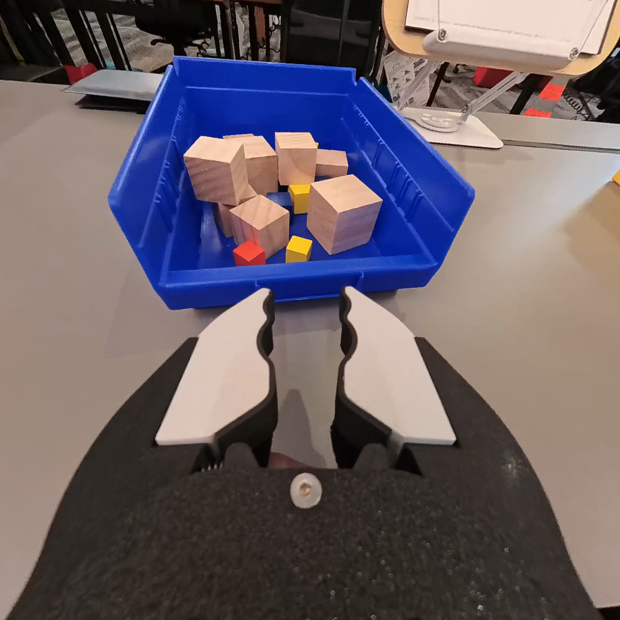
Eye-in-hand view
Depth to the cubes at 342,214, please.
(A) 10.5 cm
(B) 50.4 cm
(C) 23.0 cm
C
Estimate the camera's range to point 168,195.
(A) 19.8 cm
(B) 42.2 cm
A
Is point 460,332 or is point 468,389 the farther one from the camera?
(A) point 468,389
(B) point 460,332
B
